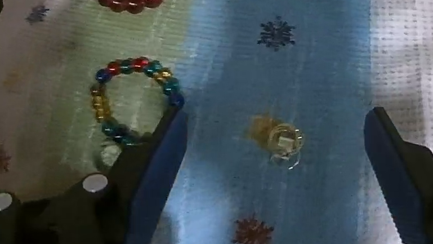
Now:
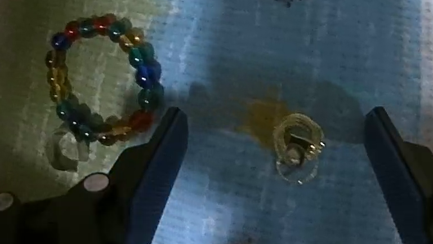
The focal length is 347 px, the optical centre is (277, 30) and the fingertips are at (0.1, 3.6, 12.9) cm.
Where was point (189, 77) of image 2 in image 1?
[207, 101]
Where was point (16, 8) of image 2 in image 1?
[60, 49]
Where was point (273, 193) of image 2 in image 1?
[270, 178]
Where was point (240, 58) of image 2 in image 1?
[243, 87]
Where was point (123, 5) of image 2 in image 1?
[154, 51]
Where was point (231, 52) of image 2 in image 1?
[237, 83]
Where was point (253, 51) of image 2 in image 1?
[253, 82]
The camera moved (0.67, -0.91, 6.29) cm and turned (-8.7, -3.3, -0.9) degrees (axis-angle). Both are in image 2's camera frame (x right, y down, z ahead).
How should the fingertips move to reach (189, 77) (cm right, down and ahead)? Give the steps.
Match in image 1: (207, 101)
Lens distortion: small
Corrected for the turn = (207, 101) rotated by (8.7, 3.3, 0.9) degrees = (228, 46)
Parallax in x = 228 - 189 = 39 px
Pixels from centre = 228 - 277 = -49 px
Depth = (focal length · move right - pixels from centre · move ahead) / parallax = (347 · 0.67 - (-49) · 6.29) / 39 = (232.49 - (-308.21)) / 39 = 540.7 / 39 = 13.9 cm
Right of the camera = (x - centre x) · depth / focal length = (189 - 277) · 13.9 / 347 = -3.5 cm
Down from the camera = (y - centre y) · depth / focal length = (77 - 30) · 13.9 / 347 = 1.9 cm
Offset = (right, down, depth) - fingertips = (-3.5, 1.9, 13.9) - (0.1, 3.6, 12.9) = (-3.6, -1.7, 1.0) cm
Is that point where the fingertips would close? maybe
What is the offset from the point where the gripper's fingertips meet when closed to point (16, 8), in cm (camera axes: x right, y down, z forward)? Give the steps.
Match in image 1: (60, 49)
Lens distortion: too large to triangulate
Depth ≈ 15.9 cm
Right of the camera ≈ -15.2 cm
Down from the camera ≈ -1.3 cm
Offset = (right, down, depth) - fingertips = (-15.2, -1.3, 15.9) - (0.1, 3.6, 12.9) = (-15.3, -4.9, 3.0) cm
Is that point where the fingertips would close? no
